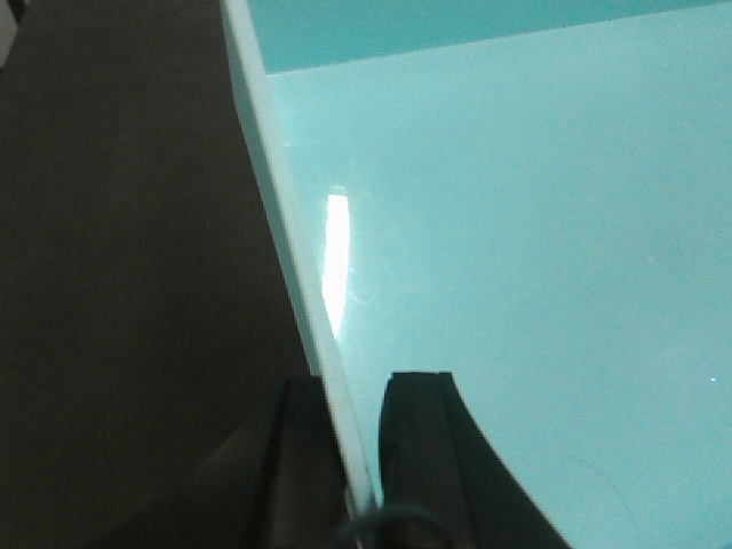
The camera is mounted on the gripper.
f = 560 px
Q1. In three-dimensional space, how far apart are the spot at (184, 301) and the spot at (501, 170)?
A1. 14.5 inches.

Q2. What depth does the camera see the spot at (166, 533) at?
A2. 2.6 inches.

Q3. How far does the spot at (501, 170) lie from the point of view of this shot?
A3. 9.0 inches.

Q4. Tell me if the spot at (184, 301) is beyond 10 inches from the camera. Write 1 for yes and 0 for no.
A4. 1

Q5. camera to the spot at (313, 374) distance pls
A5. 4.4 inches.

